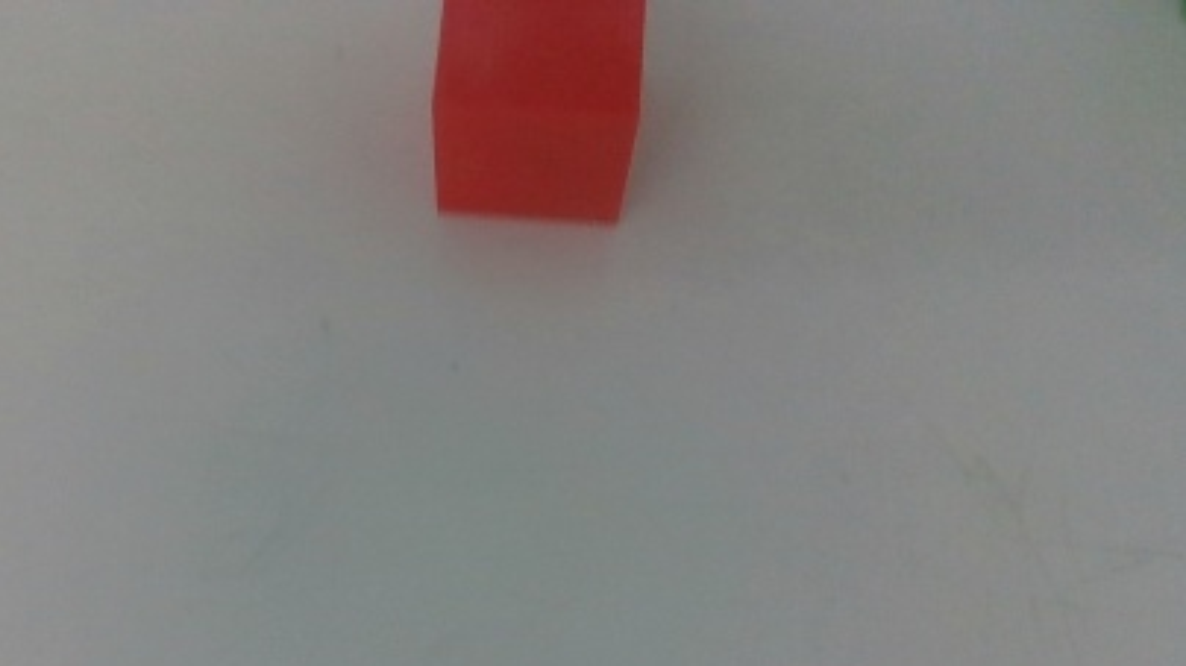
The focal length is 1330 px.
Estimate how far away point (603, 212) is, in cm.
36.4
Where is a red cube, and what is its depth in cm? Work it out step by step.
Pixel: (532, 107)
Edges: (432, 104), (638, 114)
Size in pixels = sqrt((638 - 432)^2 + (114 - 104)^2) = 206 px
True size: about 5.0 cm
Distance from the camera = focal length * true size / size in pixels = 1330 * 5.0 / 206 = 32.3 cm
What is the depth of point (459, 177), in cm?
35.6
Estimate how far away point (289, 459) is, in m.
0.350
